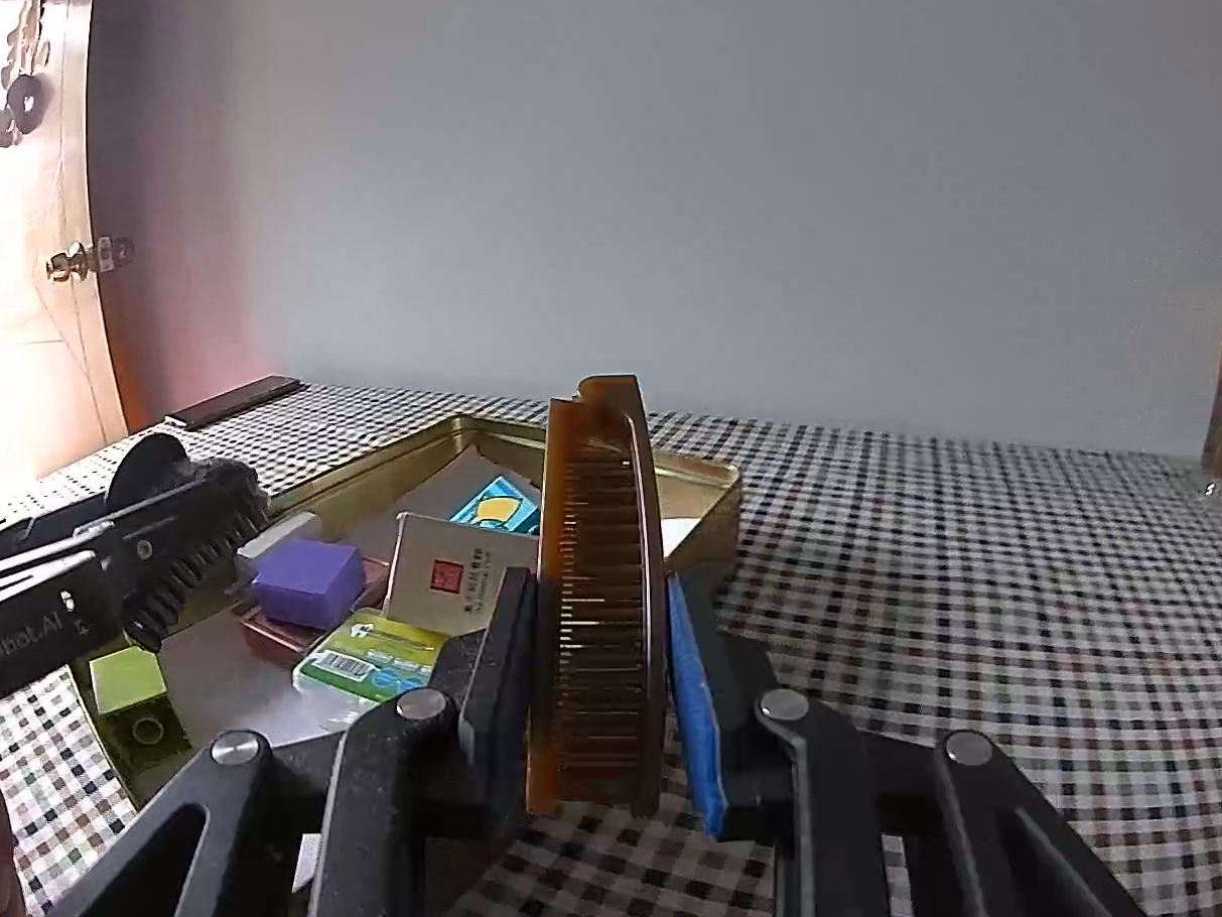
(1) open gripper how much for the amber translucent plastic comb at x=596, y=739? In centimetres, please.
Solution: 2.4 cm.
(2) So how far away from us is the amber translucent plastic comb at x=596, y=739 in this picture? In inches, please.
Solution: 4.0 in.
